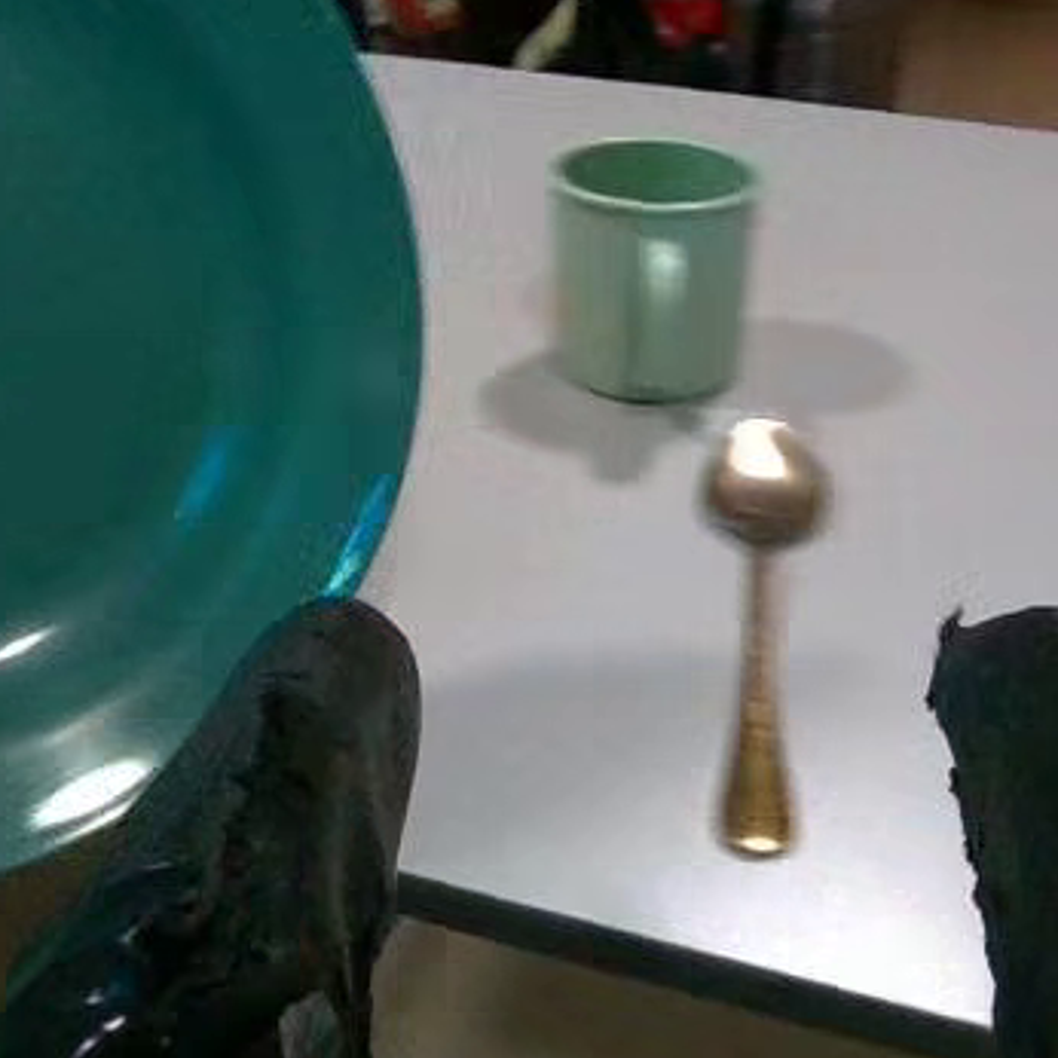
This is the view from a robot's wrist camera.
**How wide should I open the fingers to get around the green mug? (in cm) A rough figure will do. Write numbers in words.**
Seven centimetres.

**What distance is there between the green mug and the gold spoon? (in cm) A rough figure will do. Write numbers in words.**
Sixteen centimetres.

